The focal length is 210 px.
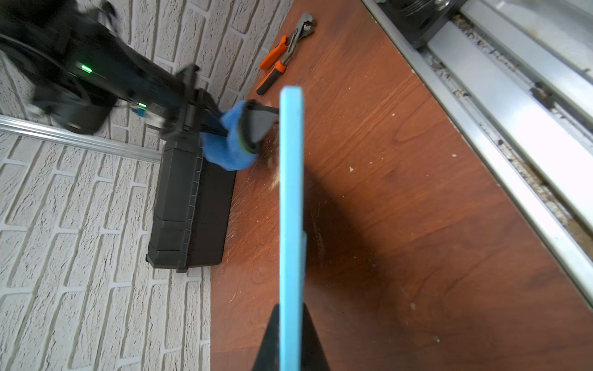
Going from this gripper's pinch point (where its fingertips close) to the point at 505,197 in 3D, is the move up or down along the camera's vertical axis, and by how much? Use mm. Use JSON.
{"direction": "up", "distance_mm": 47}

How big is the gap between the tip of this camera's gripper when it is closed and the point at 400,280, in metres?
0.145

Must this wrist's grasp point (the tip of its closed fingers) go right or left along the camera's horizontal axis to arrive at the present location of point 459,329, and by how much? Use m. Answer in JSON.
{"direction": "right", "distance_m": 0.126}

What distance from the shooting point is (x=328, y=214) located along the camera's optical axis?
0.929 ft

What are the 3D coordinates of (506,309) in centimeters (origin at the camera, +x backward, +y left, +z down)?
(-13.7, -14.3, 7.3)

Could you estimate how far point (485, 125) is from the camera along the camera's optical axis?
16.1cm

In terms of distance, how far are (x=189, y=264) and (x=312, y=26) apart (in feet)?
1.870

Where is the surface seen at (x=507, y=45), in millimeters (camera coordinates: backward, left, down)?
(-156, -163, -102)

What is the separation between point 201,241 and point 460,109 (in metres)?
0.566

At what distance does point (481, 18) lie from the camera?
0.171 meters

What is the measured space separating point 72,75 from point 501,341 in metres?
0.452

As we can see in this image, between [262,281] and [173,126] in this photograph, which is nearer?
[173,126]

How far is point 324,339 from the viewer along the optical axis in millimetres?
260

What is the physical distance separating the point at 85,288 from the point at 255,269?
0.467 metres

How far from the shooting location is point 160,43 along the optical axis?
50.7 cm

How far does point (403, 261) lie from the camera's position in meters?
0.195

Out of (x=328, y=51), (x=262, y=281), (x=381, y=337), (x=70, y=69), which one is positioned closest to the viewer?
(x=381, y=337)

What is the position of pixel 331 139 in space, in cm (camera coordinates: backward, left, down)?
(-29.9, -5.7, -6.9)

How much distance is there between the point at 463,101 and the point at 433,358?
0.653 ft

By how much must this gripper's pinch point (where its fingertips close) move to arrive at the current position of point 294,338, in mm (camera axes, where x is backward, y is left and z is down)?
(34, -1, -10)

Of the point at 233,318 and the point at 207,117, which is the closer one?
the point at 207,117

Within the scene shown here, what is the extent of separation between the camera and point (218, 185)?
1.834ft

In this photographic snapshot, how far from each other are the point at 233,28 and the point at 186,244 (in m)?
0.515

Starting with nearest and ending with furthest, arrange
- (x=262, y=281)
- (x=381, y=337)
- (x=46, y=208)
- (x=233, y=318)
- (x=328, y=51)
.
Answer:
(x=381, y=337) → (x=328, y=51) → (x=262, y=281) → (x=233, y=318) → (x=46, y=208)

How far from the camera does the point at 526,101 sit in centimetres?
14.4

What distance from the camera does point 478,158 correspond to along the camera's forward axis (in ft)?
0.529

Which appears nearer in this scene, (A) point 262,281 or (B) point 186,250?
(A) point 262,281
